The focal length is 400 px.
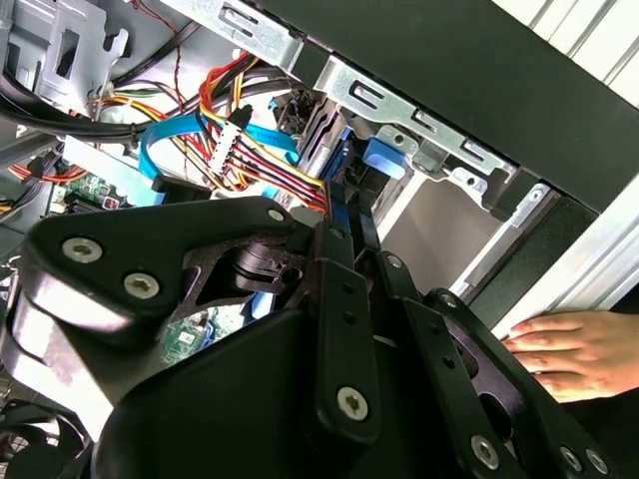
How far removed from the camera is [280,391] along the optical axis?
0.07 meters

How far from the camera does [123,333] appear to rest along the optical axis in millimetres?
66

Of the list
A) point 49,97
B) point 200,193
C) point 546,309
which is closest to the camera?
point 200,193

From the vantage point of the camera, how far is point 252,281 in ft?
0.37

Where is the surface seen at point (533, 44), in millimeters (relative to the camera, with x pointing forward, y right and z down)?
(125, 69, -62)

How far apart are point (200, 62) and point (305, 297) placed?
0.783 ft

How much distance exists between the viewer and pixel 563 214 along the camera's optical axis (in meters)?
0.15

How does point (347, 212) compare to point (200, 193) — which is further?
point (347, 212)

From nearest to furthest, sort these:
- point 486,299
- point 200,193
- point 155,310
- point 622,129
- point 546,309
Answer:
1. point 155,310
2. point 200,193
3. point 622,129
4. point 486,299
5. point 546,309

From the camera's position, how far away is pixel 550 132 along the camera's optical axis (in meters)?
0.14

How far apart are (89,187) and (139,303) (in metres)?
0.28

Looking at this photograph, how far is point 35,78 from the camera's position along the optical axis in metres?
0.27

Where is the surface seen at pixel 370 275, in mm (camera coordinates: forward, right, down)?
(123, 16, 12)

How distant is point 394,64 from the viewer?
4.96 inches

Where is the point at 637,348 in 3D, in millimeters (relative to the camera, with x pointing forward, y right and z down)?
(371, 303, 106)

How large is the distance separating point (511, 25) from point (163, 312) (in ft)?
0.42

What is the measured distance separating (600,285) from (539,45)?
0.35m

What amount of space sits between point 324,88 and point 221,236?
0.07m

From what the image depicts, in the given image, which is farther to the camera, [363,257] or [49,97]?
[49,97]

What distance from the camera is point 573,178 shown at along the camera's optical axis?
0.480ft

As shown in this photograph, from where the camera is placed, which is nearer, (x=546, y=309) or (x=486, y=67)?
(x=486, y=67)

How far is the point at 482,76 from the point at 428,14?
2.7cm

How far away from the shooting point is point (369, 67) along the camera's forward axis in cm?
12.6
